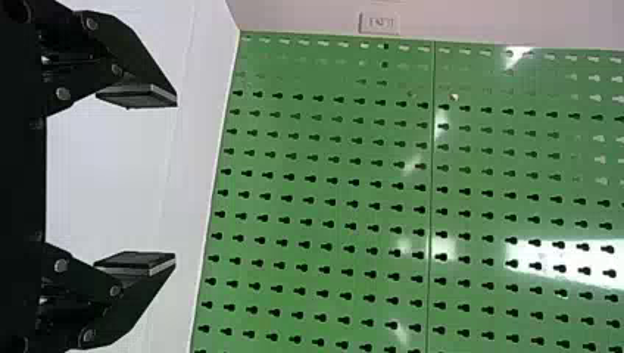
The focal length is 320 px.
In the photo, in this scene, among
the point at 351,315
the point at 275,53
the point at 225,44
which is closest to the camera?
the point at 351,315

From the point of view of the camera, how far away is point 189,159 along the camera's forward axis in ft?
1.982

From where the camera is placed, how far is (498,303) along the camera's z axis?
0.663m

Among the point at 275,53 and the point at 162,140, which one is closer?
the point at 162,140

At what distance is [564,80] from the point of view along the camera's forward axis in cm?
74.2

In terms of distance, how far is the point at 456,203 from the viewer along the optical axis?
2.300ft

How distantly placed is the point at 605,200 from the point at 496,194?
9.19 inches

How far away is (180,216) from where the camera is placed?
1.947 feet

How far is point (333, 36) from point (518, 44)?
0.581 m

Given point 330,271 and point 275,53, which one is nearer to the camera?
point 330,271

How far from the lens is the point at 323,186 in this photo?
721mm

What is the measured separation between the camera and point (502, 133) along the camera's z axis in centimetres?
72.3

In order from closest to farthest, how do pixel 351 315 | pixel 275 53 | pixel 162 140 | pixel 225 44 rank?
pixel 162 140, pixel 351 315, pixel 225 44, pixel 275 53

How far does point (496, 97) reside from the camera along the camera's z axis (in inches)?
29.07

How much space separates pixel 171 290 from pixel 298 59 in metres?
0.583

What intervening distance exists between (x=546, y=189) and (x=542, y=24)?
0.555 metres

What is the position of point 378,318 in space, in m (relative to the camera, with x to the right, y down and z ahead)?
(0.144, 0.296, 0.671)

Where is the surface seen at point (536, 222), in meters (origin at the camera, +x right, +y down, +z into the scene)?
(0.496, 0.097, 0.694)

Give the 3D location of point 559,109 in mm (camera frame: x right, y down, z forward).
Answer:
(576, -160, 728)

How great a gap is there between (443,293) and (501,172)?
0.297 meters

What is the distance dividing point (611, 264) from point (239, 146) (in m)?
0.846

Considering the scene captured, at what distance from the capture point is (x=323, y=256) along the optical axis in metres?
0.697
